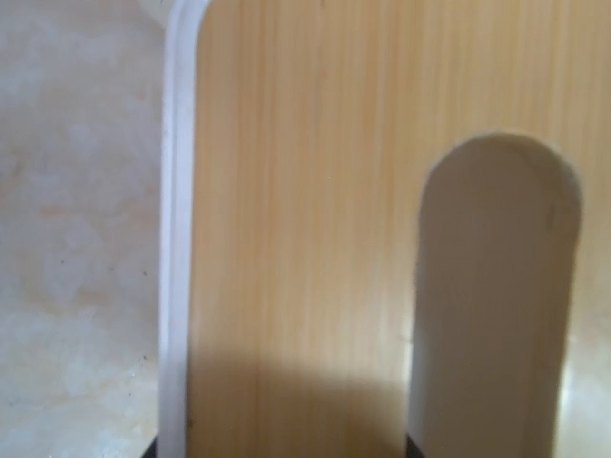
**Estimate the true distance between point (599, 317) and point (447, 18). Give it in cm. Number only.**
6.7

**Seen from the camera, which is farther off, point (152, 406) or point (599, 317)?**
point (152, 406)

**How far into the scene is point (447, 18), counting from the camera (cm)? Number only.**
6.7

**Can you see whether point (314, 291) or point (1, 94) is farther from the camera?**
point (1, 94)

**Point (609, 44) is how far from the camera (cm)? Number only.**
7.0

**Give me the range from the camera to point (363, 216). Give it in cm. Number only.**
6.6

